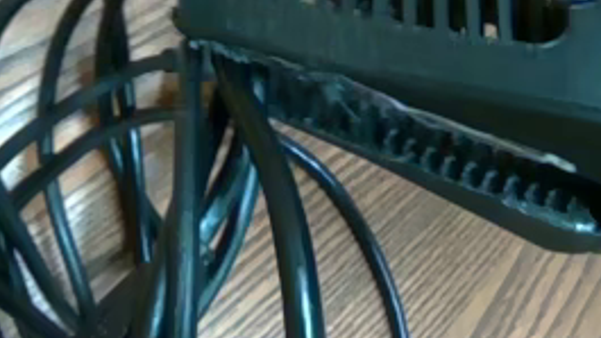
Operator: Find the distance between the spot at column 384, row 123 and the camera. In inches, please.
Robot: Around 5.3 inches
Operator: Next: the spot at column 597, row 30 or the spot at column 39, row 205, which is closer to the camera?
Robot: The spot at column 597, row 30
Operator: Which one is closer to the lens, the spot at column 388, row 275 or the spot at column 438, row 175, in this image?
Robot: The spot at column 438, row 175
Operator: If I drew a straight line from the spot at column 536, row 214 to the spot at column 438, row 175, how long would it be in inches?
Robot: Around 0.7 inches
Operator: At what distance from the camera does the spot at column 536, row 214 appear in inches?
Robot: Around 5.1 inches
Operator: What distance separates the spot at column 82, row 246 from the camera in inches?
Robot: Around 8.0 inches
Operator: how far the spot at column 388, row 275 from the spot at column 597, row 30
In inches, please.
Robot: Around 6.1 inches
